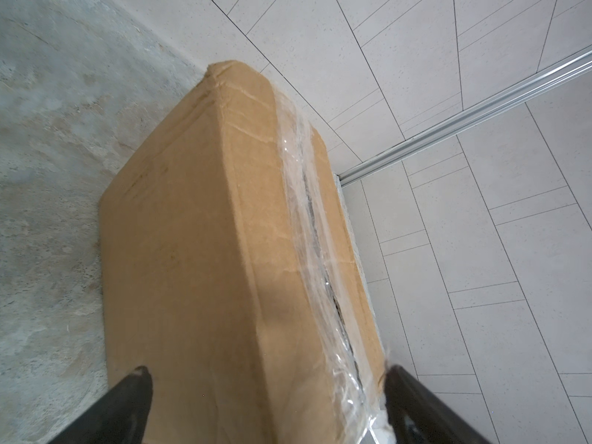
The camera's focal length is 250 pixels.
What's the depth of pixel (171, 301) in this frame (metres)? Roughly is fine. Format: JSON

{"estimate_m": 0.12}

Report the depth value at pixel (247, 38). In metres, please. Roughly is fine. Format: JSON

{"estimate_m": 0.39}

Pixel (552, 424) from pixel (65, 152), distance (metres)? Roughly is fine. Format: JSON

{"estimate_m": 0.89}

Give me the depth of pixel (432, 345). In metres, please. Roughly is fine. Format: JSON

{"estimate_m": 0.66}

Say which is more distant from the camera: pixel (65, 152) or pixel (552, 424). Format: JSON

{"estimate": "pixel (552, 424)"}

